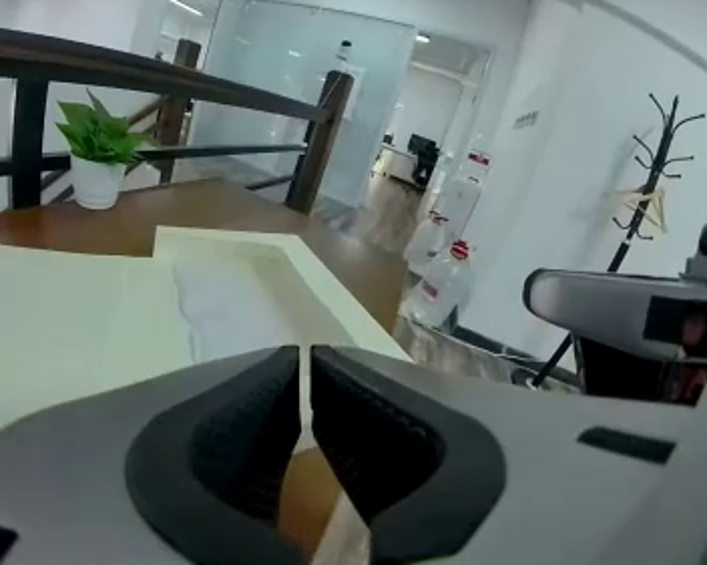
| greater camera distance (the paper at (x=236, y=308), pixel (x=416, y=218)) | Pixel (x=416, y=218). |
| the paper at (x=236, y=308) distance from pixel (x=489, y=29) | 3773 mm. |
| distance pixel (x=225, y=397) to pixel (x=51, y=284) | 373 mm. |
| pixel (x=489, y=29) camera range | 2459 mm. |
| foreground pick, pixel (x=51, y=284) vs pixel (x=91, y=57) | Pixel (x=51, y=284). |
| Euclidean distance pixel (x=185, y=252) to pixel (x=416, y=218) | 4000 mm. |
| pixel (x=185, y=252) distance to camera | 401 mm. |
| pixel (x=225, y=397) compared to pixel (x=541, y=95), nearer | Pixel (x=225, y=397). |
